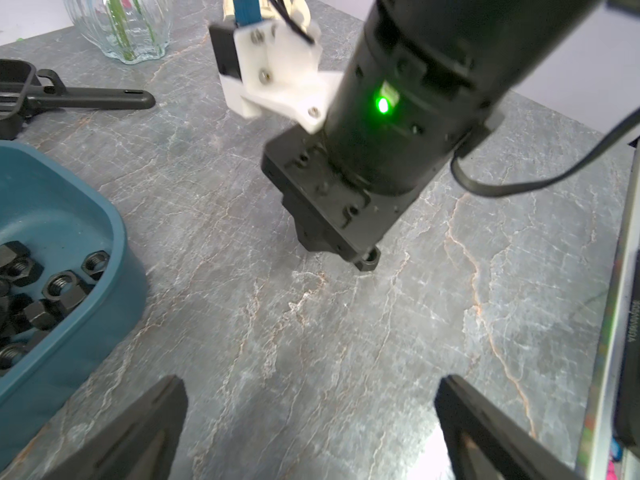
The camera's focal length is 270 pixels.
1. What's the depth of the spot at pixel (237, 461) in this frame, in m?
roughly 0.158 meters
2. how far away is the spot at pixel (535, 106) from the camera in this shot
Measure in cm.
roughly 40.1 centimeters
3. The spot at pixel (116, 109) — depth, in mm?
roughly 294 millimeters
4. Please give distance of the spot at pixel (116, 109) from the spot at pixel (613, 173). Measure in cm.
roughly 58.9 centimeters
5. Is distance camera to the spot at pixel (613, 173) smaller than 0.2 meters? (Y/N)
N
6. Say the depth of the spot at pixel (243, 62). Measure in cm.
roughly 13.3 centimeters
